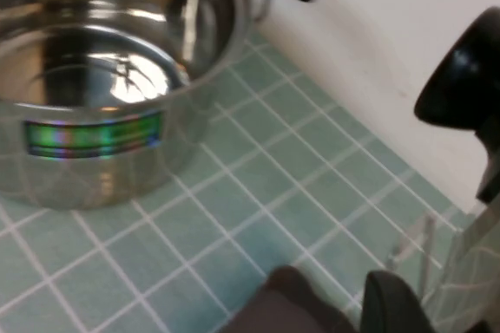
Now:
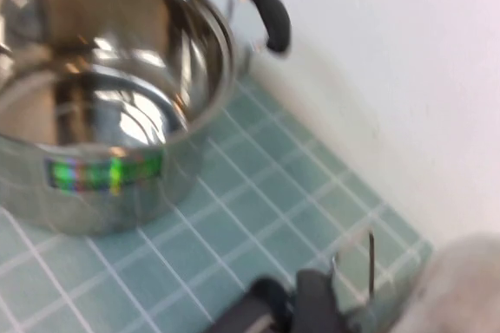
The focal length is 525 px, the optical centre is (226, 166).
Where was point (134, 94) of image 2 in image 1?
[132, 54]
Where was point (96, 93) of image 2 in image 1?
[89, 53]
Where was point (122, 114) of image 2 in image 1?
[118, 76]
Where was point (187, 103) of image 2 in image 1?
[191, 61]
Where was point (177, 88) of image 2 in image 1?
[180, 46]
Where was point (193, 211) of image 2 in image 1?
[196, 180]
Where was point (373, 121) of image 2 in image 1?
[402, 77]
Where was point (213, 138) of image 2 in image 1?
[219, 101]
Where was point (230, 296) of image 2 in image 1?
[238, 275]
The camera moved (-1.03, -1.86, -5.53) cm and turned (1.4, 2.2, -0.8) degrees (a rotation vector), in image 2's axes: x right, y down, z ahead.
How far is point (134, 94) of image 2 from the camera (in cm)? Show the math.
Same point in image 1: (132, 54)
Lens distortion: small
With the camera's turn undone = (132, 54) rotated by (-1.4, -2.2, 0.8) degrees = (113, 65)
Shift in y = 65 − 94 = -29 px
Pixels from centre = 65 − 166 = -101 px
Depth = (focal length × move down − pixels from centre × move ahead) ÷ shift = (525 × (-1.86) − (-101) × (-5.53)) ÷ (-29) = (-976.5 − 558.53) ÷ (-29) = -1535.03 ÷ (-29) = 52.9 cm
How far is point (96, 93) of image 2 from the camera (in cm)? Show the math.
Same point in image 1: (89, 53)
Lens distortion: small
With the camera's turn undone = (89, 53) rotated by (-1.4, -2.2, 0.8) degrees = (70, 63)
Shift in y = 63 − 93 = -30 px
Pixels from centre = 63 − 166 = -103 px
Depth = (focal length × move down − pixels from centre × move ahead) ÷ shift = (525 × (-1.86) − (-103) × (-5.53)) ÷ (-30) = (-976.5 − 569.59) ÷ (-30) = -1546.09 ÷ (-30) = 51.5 cm
